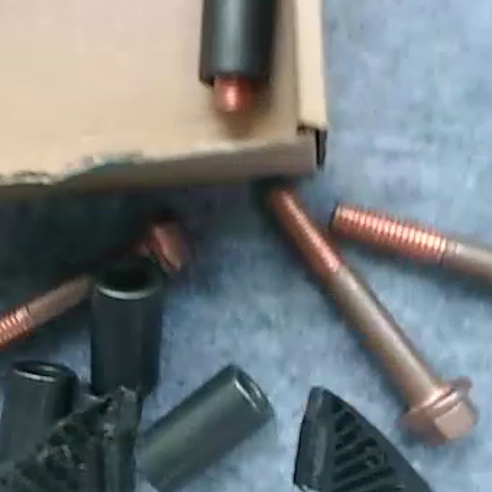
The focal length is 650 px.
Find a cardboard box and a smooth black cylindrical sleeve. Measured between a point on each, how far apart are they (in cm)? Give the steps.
Cardboard box: at (58, 67), depth ≈ 18.1 cm
Smooth black cylindrical sleeve: at (203, 431), depth ≈ 15.9 cm
Offset in the image plane ≈ 10.4 cm
Depth offset = 18.1 − 15.9 = 2.2 cm
Total distance = √(offset in the image plane² + depth offset²) = √(10.4² + 2.2²) = 10.6 cm
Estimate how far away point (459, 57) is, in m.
0.161
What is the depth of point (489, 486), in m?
0.159
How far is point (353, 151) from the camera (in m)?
0.166
